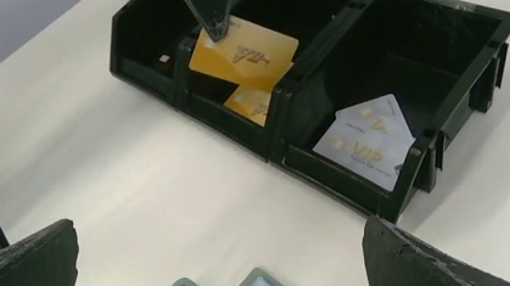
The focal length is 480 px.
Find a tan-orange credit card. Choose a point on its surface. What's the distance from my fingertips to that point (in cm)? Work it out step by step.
Where the fingertips would meet: pixel (221, 229), depth ≈ 14.9 cm
Tan-orange credit card: pixel (253, 56), depth ≈ 41.2 cm
Forward = object depth − fingertip depth = 41.2 − 14.9 = 26.3 cm
Right of the fingertips ≈ 2.1 cm
Down from the fingertips ≈ -11.3 cm
Distance = √(forward² + right² + down²) = √(26.3² + 2.1² + (-11.3)²) = 28.7 cm
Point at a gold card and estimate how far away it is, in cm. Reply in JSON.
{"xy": [251, 102], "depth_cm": 48.1}
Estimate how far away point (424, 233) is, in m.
0.364
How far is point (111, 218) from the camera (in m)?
0.467
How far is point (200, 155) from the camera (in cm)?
47.6
